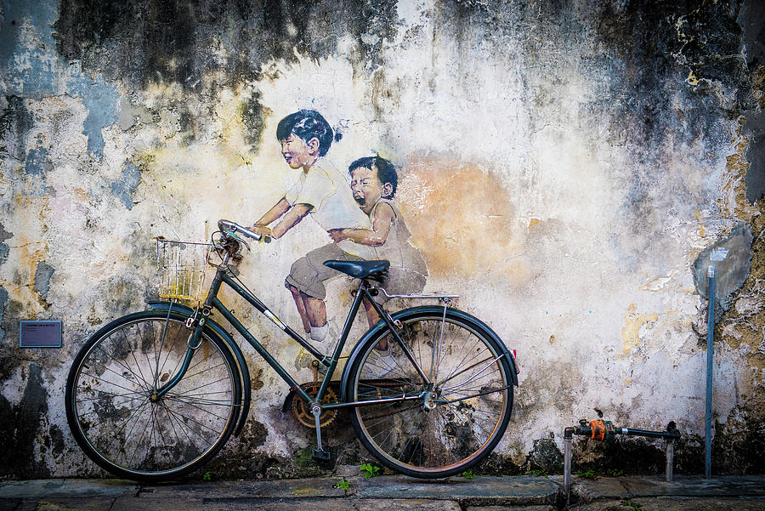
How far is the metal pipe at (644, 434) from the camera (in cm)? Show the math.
Edge pixels: (617, 432), (680, 434)
True span ≈ 39.0 cm
Span in the image = √((680 - 617)² + (434 - 432)²) = 63 px
Focal length ≈ 560 px
Depth = focal length · true span / span in the image = 560 · 39.0 / 63 = 346.7 cm
